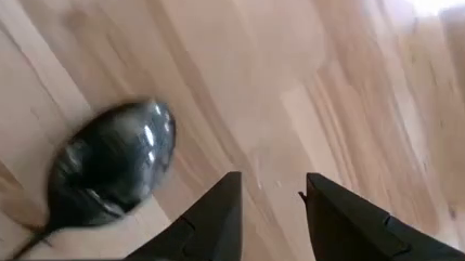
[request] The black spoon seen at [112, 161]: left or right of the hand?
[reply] left
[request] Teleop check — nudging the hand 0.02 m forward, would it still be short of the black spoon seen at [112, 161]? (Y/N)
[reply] Y
